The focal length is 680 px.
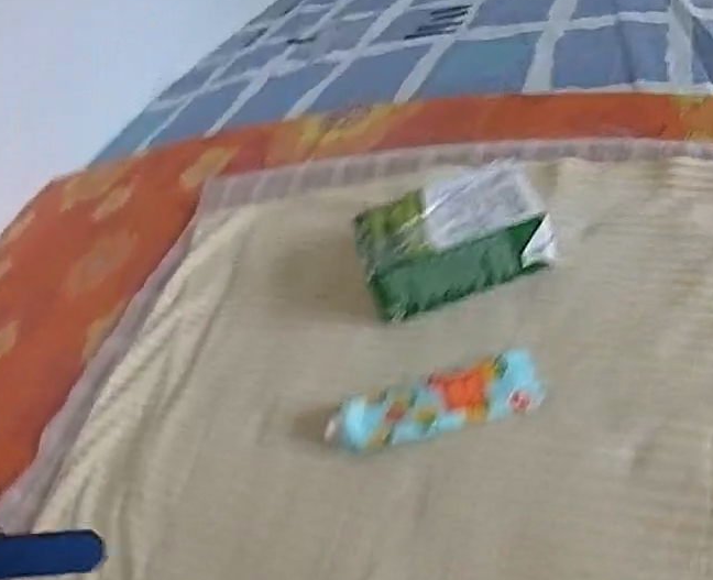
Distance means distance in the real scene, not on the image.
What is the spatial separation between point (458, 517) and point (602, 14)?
2.180ft

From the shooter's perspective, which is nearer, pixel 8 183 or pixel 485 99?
pixel 485 99

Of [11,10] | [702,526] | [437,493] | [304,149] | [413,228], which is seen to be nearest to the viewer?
[702,526]

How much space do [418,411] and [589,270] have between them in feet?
0.428

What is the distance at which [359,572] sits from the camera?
287 mm

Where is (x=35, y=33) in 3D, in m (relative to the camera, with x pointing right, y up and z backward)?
(-0.516, 0.439, -0.966)

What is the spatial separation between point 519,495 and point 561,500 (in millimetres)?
19

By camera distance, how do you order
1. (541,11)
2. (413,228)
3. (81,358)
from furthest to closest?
(541,11), (81,358), (413,228)

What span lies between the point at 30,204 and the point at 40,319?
0.403 m

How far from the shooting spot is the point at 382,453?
1.090 feet

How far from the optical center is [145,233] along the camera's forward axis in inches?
26.11

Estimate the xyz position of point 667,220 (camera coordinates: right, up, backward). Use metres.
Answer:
(0.184, 0.048, -0.376)

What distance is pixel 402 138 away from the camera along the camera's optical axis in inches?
23.30

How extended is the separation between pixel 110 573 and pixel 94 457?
9.5cm

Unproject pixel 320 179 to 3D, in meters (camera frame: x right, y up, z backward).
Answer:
(-0.030, 0.091, -0.554)

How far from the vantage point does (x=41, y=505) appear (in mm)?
407

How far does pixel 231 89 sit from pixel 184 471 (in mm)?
746

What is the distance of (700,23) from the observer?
0.632 meters

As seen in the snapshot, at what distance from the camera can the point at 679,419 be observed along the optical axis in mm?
282

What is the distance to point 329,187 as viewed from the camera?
54.1 centimetres

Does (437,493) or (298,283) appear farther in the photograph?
(298,283)

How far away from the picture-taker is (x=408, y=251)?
0.377 meters

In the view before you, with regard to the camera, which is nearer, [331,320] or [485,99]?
[331,320]
